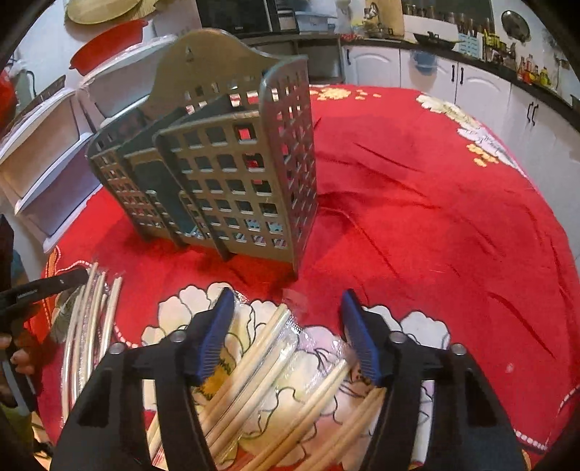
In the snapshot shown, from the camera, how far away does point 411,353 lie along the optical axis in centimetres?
6.5

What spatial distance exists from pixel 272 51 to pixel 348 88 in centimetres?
126.3

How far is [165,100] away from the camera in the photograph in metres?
0.144

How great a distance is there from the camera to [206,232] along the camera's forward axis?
0.153 m

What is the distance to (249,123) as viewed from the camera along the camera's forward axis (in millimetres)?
75

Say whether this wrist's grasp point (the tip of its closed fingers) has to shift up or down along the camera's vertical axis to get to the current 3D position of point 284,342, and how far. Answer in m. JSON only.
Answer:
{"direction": "down", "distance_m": 0.024}

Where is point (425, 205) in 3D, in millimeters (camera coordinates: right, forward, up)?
(113, 157, 26)

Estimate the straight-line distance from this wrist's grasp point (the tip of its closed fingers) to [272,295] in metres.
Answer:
0.016

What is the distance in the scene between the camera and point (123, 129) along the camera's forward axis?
146mm

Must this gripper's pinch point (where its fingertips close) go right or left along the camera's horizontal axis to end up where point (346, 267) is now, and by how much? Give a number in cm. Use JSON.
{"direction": "right", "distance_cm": 3.8}

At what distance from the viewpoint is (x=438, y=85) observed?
0.949 metres

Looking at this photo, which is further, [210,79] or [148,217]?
[148,217]

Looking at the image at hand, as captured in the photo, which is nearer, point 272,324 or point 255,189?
point 255,189

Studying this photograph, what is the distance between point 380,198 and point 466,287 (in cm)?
9.8

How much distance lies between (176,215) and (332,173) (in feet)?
0.463

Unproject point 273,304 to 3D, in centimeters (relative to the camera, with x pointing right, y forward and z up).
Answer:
(-0.9, 13.6, -4.2)

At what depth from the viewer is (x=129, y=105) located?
0.446 meters

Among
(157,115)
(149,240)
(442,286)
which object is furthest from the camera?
(149,240)

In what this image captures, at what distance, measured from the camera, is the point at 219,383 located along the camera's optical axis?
105 mm

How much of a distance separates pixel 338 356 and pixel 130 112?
0.260 m

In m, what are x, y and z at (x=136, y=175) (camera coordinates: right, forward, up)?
(-0.104, 0.124, 0.043)

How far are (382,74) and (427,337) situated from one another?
66.30 inches

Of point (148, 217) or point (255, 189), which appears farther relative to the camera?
point (148, 217)

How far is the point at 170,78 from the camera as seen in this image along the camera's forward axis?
12.7 centimetres

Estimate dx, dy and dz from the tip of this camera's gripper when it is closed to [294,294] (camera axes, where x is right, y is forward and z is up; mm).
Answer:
(3, 10, 1)

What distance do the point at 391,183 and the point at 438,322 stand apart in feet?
0.397

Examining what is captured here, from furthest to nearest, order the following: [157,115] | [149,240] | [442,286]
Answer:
[149,240] > [157,115] > [442,286]
